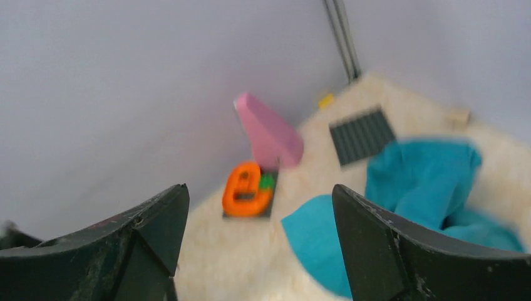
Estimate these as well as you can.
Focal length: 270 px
Compute the depth of the cloth at pixel (421, 172) in camera coordinates. [m] A rough figure will do. Answer in a sentence.

That's 0.46 metres.

Could you work out how far sideways the hand needs to shift to line up with the cloth at pixel (421, 172), in m? A rough figure will do. Answer in a sentence.

I'd say 0.27 metres to the right.

